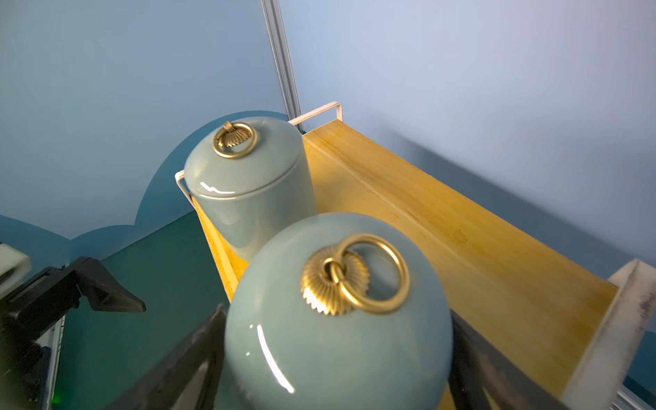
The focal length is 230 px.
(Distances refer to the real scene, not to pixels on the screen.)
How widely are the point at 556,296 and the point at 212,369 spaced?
190 millimetres

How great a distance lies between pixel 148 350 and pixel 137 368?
0.030 metres

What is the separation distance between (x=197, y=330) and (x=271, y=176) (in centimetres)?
7.4

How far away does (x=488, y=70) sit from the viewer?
11.38 inches

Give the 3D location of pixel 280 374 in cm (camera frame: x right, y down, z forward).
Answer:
(-1.3, 4.1, 6.3)

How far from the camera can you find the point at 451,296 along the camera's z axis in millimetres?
153

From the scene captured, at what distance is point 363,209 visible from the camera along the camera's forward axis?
8.15 inches

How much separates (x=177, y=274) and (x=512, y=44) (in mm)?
755

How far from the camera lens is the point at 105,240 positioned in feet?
2.156

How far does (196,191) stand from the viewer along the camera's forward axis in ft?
0.434

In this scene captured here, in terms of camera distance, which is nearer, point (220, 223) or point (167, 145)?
point (220, 223)

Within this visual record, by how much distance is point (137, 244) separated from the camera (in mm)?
673

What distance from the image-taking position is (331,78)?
54.4 centimetres

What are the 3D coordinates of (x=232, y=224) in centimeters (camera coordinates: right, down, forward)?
(-5.8, 1.1, 14.3)

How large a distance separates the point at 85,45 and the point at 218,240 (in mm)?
548

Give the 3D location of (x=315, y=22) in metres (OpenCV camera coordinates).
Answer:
(-0.028, -0.376, 0.497)

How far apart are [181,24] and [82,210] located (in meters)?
0.495

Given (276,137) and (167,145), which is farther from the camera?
(167,145)

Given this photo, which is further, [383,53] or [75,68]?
[75,68]

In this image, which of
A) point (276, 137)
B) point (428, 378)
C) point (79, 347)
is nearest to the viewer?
point (428, 378)

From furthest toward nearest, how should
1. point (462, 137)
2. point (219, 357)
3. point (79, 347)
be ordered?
1. point (79, 347)
2. point (462, 137)
3. point (219, 357)

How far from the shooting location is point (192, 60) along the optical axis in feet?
1.780

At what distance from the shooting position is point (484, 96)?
30.7 centimetres
